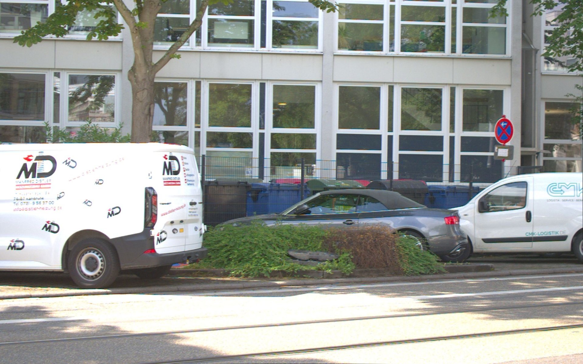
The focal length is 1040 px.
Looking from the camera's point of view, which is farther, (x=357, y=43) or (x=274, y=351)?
(x=357, y=43)

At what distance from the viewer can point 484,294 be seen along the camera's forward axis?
1298 cm

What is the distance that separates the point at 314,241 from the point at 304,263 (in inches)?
39.2

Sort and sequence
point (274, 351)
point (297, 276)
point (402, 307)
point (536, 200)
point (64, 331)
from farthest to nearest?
point (536, 200), point (297, 276), point (402, 307), point (64, 331), point (274, 351)

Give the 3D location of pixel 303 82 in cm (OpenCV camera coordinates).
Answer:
(40, -268, 2939)

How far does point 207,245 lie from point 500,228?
698cm

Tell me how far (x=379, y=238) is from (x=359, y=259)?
0.72m

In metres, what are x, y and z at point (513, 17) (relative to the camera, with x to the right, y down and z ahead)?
(6.50, -4.64, 30.16)

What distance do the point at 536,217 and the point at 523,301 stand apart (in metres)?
7.52

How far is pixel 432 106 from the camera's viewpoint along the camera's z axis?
32.0 m

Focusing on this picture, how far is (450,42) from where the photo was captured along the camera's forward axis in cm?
3012

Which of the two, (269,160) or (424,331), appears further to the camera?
(269,160)

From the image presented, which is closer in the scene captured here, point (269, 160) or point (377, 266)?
point (377, 266)

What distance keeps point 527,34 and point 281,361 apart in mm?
23730

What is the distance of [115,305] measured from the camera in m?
11.4

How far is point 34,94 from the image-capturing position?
106ft

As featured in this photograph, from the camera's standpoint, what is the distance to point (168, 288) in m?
13.7

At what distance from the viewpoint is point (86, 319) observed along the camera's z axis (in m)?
9.99

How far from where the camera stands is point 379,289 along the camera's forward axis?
1358 cm

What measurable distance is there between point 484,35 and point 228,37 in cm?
809

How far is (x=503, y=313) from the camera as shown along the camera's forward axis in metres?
10.9

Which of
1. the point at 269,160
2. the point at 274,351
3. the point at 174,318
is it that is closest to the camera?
the point at 274,351

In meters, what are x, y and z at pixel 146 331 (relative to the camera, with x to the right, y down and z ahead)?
(-1.27, 1.35, 9.20)
